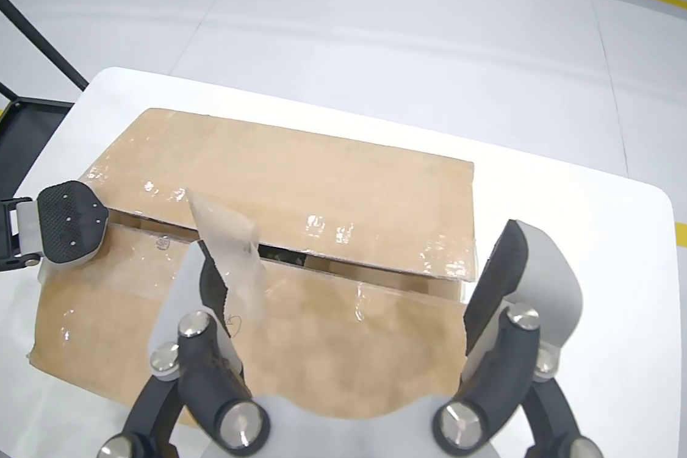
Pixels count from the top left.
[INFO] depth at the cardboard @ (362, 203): 241 millimeters
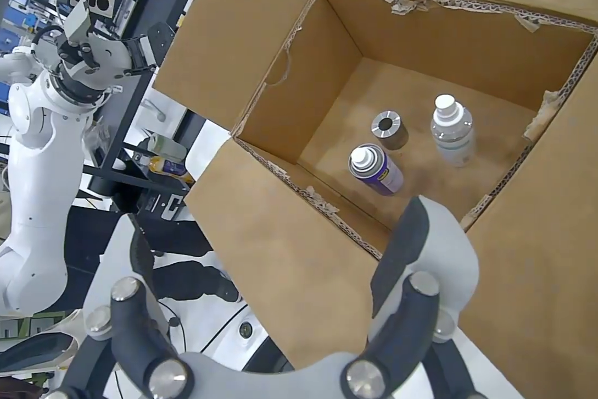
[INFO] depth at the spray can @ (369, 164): 305 millimeters
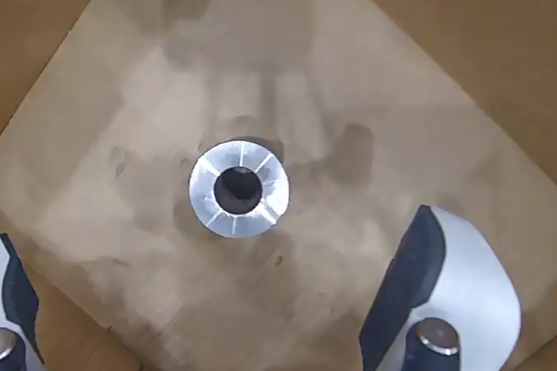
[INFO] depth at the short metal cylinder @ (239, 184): 164 millimeters
